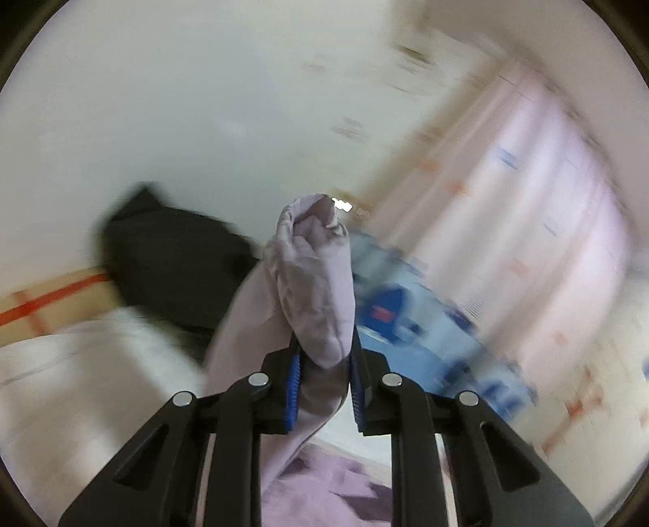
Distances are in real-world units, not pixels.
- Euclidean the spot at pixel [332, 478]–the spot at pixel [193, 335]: 0.44 m
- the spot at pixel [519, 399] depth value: 1.04 m
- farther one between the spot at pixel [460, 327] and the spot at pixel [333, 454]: The spot at pixel [460, 327]
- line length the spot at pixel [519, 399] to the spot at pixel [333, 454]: 1.31 m
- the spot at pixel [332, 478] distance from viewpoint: 0.42 m
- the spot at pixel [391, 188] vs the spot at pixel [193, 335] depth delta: 0.55 m
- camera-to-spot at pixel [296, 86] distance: 0.90 m
